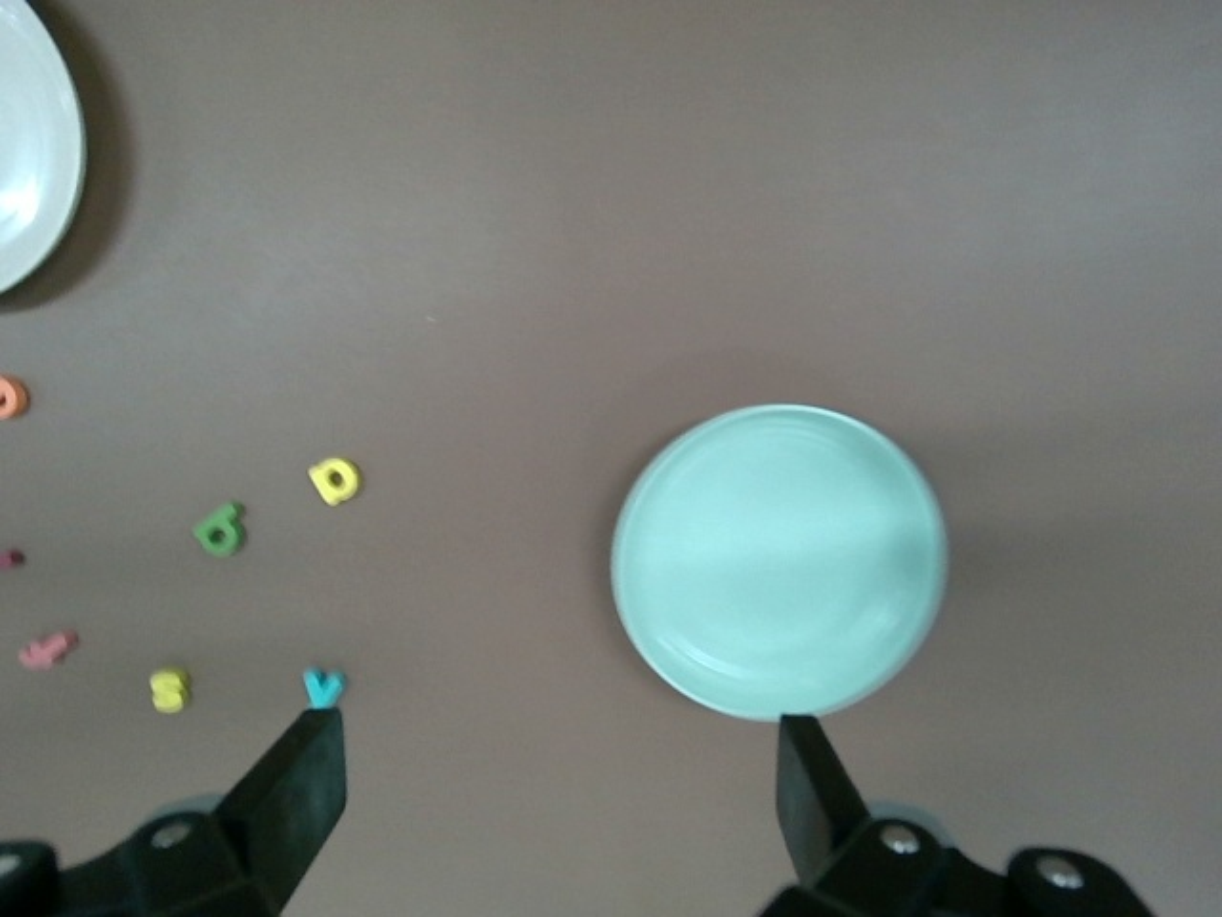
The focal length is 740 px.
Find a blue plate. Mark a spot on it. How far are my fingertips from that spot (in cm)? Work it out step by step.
Where the fingertips would meet: pixel (567, 730), depth ≈ 16.4 cm
Blue plate: pixel (778, 558), depth ≈ 46.8 cm
Ahead = object depth - fingertip depth = 46.8 - 16.4 = 30.4 cm
Right of the fingertips ≈ 11.4 cm
Down from the fingertips ≈ 0.2 cm
Distance = √(ahead² + right² + down²) = √(30.4² + 11.4² + 0.2²) = 32.5 cm
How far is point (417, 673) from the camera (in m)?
0.485
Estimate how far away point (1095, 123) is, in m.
0.426
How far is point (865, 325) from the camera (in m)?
0.446
